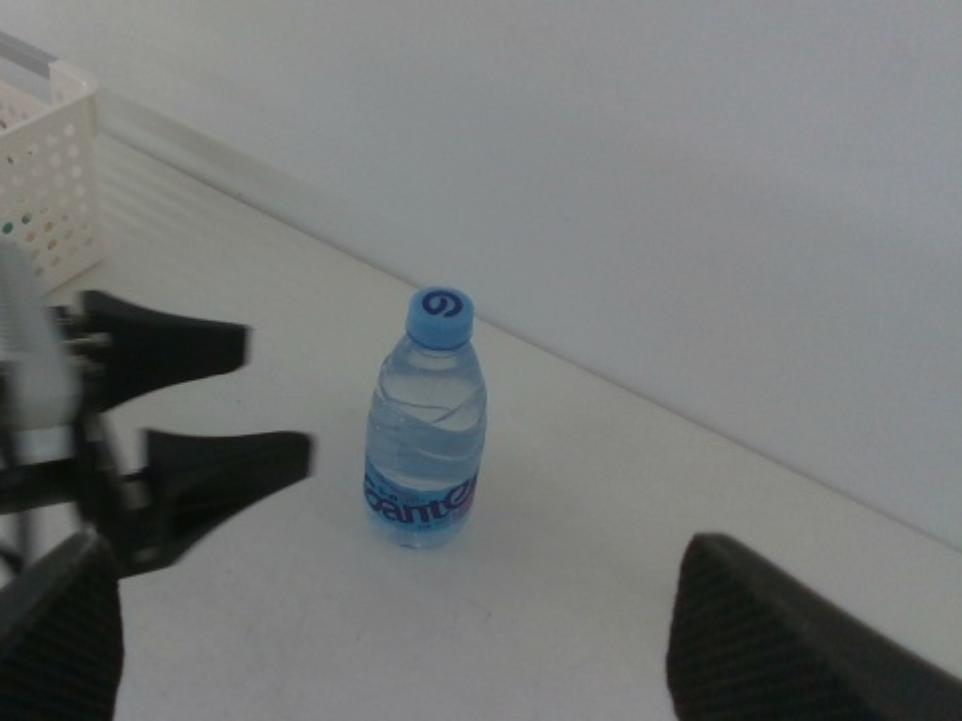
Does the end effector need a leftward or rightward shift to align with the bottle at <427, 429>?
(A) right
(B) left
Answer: A
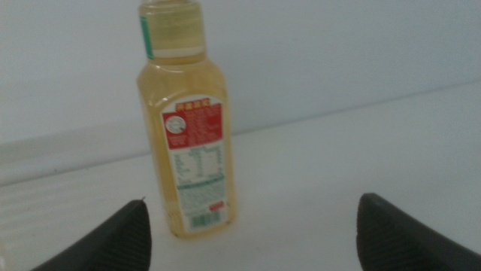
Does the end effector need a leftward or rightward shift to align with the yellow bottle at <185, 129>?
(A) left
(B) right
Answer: A
